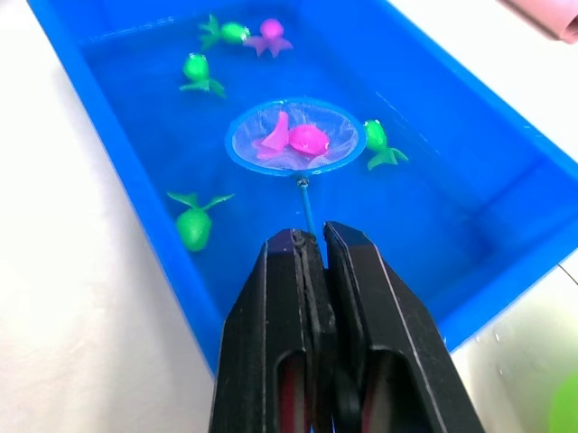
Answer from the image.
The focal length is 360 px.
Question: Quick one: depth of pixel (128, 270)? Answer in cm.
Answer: 19.6 cm.

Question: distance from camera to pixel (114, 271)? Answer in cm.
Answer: 19.5 cm.

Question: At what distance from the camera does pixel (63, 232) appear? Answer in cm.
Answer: 20.6 cm.

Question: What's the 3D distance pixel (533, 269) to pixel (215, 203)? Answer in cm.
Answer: 15.8 cm.

